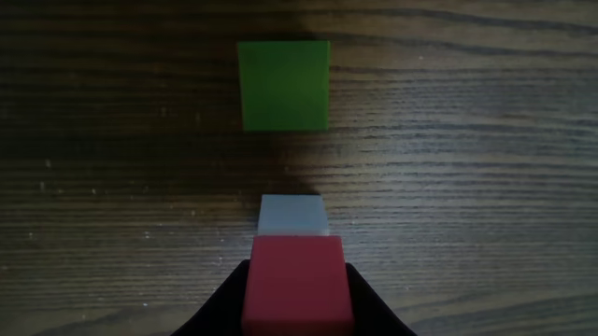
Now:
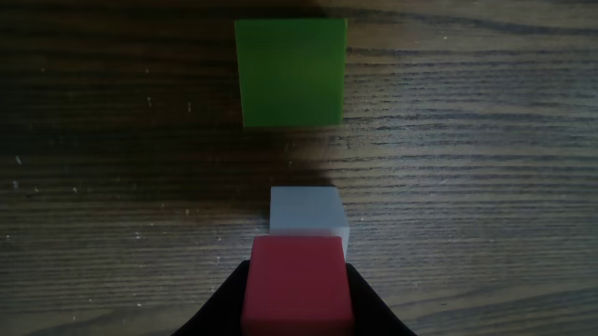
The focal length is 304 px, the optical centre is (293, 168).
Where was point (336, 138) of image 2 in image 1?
[328, 146]
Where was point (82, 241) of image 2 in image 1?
[97, 240]
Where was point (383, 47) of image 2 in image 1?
[367, 66]
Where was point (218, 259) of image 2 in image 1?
[220, 259]
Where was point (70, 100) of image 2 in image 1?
[96, 111]
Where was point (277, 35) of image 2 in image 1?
[272, 54]
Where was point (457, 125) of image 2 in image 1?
[436, 135]
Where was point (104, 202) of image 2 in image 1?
[118, 203]
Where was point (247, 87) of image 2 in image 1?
[247, 96]
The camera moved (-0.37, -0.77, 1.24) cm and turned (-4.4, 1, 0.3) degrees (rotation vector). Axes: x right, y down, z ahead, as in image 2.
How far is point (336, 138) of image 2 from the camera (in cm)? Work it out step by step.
In image 1: (328, 146)
Lens distortion: small
Without the rotation = (328, 146) rotated by (4.4, -1, -0.3) degrees = (323, 122)
Disparity in y = 122 - 138 = -16 px
Pixels from centre = 122 - 168 = -46 px
Depth = (focal length × move down - pixels from centre × move ahead) / disparity = (304 × (-0.77) - (-46) × 1.24) / (-16) = (-234.08 - (-57.04)) / (-16) = -177.04 / (-16) = 11.1 cm
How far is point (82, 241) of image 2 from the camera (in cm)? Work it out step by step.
In image 1: (97, 240)
Lens distortion: small
Without the rotation = (97, 240) rotated by (4.4, -1, -0.3) degrees = (93, 217)
Disparity in y = 217 - 241 = -24 px
Pixels from centre = 217 - 168 = 49 px
Depth = (focal length × move down - pixels from centre × move ahead) / disparity = (304 × (-0.77) - 49 × 1.24) / (-24) = (-234.08 - 60.76) / (-24) = -294.84 / (-24) = 12.3 cm
